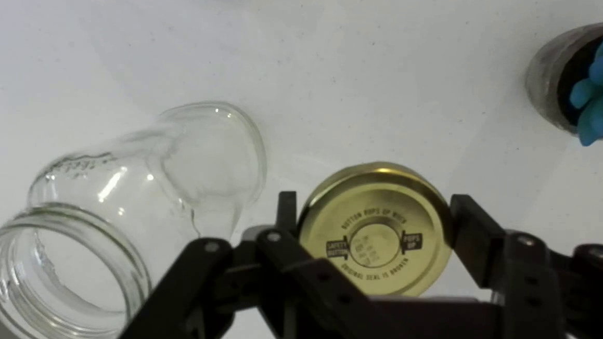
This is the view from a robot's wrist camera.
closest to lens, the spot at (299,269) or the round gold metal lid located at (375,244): The spot at (299,269)
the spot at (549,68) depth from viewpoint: 0.204 metres
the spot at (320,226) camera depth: 0.159 metres
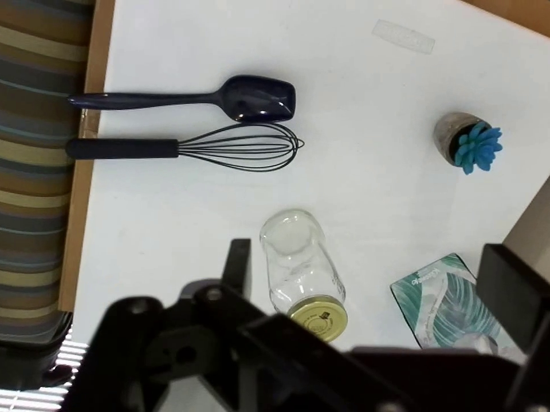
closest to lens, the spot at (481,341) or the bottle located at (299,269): The bottle located at (299,269)
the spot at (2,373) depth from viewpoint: 0.949 metres
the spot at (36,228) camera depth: 0.595 metres
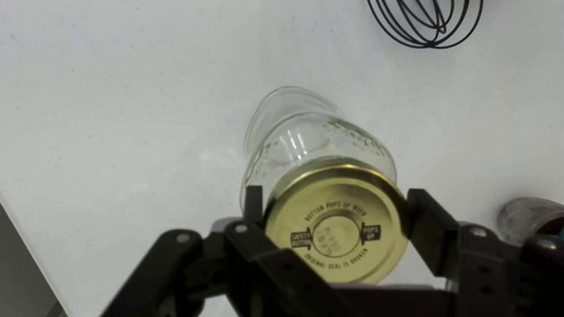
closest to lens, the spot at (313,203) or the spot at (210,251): The spot at (210,251)
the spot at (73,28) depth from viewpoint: 0.286 metres
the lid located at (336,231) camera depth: 0.149 metres
